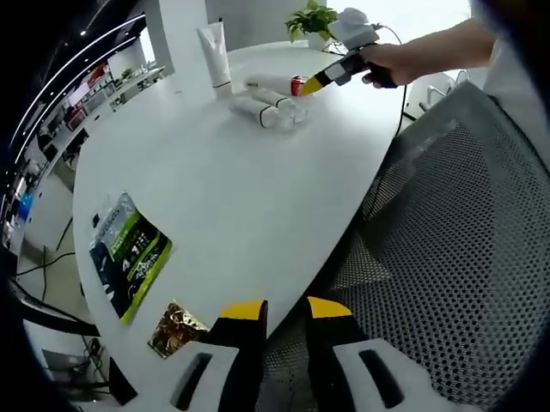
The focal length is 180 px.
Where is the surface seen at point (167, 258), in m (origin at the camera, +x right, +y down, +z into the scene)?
(-0.116, 0.042, 0.150)

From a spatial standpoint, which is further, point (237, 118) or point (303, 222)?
point (237, 118)

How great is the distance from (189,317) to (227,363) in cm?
10.3

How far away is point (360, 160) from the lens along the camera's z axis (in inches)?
8.08

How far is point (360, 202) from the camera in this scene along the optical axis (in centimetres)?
17.6

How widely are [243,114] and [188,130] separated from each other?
0.332ft

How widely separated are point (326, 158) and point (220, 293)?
0.18m

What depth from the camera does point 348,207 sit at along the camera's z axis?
6.80 inches

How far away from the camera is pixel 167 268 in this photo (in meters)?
0.15

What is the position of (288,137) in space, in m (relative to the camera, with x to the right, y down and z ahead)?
(0.006, -0.107, 0.229)

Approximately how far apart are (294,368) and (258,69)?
26.49 inches

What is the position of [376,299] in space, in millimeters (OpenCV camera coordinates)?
(73, 65, 119)

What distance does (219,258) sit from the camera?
0.496 feet

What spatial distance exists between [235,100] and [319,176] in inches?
7.91

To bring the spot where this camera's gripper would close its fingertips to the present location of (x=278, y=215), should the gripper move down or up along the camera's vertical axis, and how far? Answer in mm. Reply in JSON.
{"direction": "up", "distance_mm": 52}

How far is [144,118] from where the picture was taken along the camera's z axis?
32.9 cm

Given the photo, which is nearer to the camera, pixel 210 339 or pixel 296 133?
pixel 210 339

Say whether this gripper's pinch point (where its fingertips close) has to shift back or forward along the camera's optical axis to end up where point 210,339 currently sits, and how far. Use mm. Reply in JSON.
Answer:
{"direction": "back", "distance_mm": 61}

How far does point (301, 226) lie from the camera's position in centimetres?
16.4

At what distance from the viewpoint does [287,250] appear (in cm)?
15.4

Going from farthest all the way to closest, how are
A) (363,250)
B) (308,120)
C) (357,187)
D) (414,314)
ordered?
(308,120) → (357,187) → (363,250) → (414,314)

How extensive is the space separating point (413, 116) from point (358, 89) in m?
2.04

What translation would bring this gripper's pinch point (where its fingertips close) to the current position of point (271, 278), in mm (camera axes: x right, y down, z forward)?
(-8, 0, 18)

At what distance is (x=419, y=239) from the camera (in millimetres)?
121

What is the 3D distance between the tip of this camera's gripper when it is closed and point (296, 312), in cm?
2.9

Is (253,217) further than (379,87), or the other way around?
(379,87)

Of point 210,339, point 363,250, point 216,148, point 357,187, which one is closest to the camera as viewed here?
point 210,339
